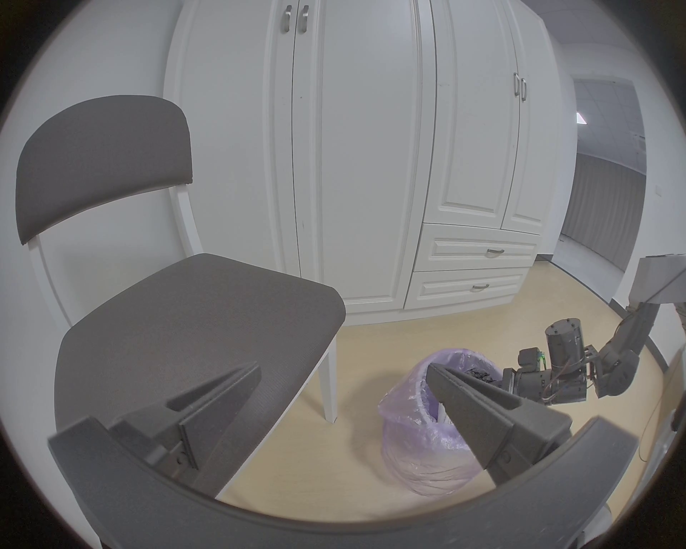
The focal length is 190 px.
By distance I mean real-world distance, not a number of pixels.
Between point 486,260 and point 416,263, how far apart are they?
36.3 cm

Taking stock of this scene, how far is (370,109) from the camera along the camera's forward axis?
382 millimetres

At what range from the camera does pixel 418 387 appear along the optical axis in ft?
1.003

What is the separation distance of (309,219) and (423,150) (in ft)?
1.303

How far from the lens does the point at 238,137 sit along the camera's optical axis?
375 millimetres

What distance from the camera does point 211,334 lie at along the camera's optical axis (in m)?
0.162

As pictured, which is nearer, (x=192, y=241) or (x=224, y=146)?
(x=192, y=241)

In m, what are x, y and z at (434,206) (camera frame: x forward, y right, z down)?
(0.542, 0.297, -0.226)

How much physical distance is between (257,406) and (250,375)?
54mm

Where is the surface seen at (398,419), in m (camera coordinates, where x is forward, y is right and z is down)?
(0.275, 0.101, 0.259)

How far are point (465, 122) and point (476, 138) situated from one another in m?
0.066

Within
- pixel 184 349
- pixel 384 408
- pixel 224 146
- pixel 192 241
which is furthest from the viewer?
pixel 224 146

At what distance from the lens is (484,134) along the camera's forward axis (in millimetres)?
422

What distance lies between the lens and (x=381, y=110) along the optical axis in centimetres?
38.5

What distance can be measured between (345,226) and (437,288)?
0.472 meters

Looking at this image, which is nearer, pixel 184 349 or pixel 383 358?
pixel 184 349

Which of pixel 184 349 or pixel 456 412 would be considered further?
pixel 184 349

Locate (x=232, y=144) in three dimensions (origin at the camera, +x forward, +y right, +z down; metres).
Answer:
(0.380, -0.291, -0.347)

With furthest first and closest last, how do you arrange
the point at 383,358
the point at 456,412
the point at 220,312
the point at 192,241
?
the point at 383,358
the point at 192,241
the point at 220,312
the point at 456,412

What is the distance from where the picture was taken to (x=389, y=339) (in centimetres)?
71.4

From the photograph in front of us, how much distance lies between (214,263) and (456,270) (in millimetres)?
800

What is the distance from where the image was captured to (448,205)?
54.6 cm

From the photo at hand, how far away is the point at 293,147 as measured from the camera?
41.4cm
